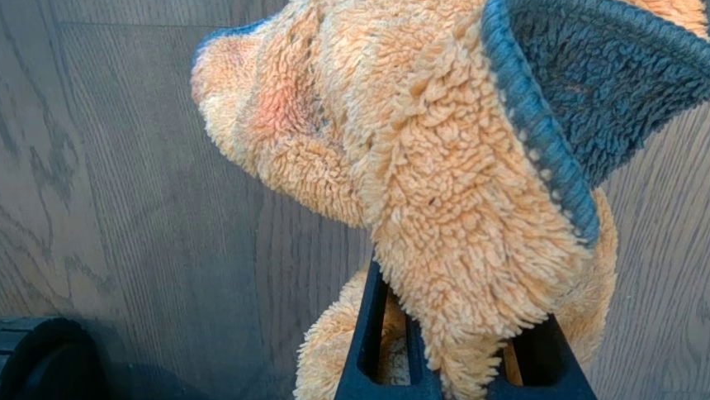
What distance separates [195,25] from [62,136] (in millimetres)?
145

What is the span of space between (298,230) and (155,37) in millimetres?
175

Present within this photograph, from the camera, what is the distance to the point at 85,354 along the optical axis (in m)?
0.492

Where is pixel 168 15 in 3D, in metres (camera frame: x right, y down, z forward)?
(-0.130, -0.128, 0.392)

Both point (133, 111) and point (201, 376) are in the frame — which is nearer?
point (133, 111)

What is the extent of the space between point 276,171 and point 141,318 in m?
0.408

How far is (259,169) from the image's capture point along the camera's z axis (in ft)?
0.478

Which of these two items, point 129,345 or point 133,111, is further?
point 129,345

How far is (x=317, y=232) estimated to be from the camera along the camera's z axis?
1.441 feet

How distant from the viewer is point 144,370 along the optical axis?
0.514 meters

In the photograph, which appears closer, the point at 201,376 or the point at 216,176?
the point at 216,176

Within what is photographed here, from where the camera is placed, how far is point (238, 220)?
444 mm

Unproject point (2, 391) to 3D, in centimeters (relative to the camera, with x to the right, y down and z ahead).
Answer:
(-25.6, 14.0, 39.5)

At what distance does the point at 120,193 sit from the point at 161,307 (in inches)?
4.30

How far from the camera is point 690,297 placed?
0.402 m

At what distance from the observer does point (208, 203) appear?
1.452ft

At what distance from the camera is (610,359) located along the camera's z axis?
0.432 metres

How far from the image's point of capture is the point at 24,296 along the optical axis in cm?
49.8

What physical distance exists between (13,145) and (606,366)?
52.4 cm

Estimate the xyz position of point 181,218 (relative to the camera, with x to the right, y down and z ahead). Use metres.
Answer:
(-0.143, 0.017, 0.450)

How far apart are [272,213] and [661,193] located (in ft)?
0.989
